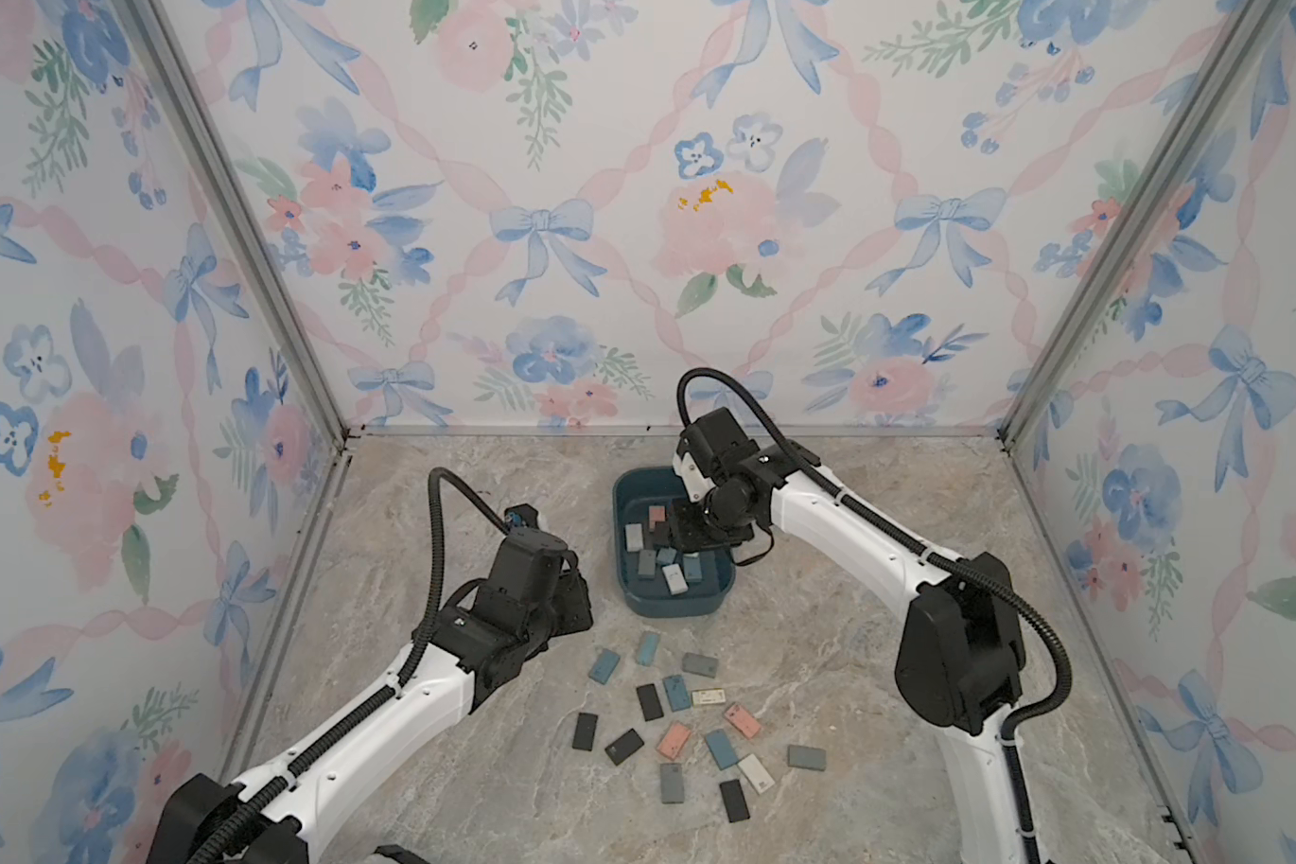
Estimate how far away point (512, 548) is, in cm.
63.3
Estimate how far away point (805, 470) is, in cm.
68.8
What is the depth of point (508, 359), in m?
1.146
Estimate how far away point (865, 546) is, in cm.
61.3
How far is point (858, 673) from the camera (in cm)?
94.9
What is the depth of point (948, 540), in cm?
108.7
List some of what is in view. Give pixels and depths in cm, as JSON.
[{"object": "black eraser", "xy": [648, 697], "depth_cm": 92.2}, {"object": "teal eraser", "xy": [724, 754], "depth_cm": 87.7}, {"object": "black eraser bottom", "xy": [735, 802], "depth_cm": 84.2}, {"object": "pink eraser", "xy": [734, 713], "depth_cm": 90.4}, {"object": "white eraser", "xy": [751, 766], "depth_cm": 86.5}, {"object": "pink eraser", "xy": [675, 737], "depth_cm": 88.7}]
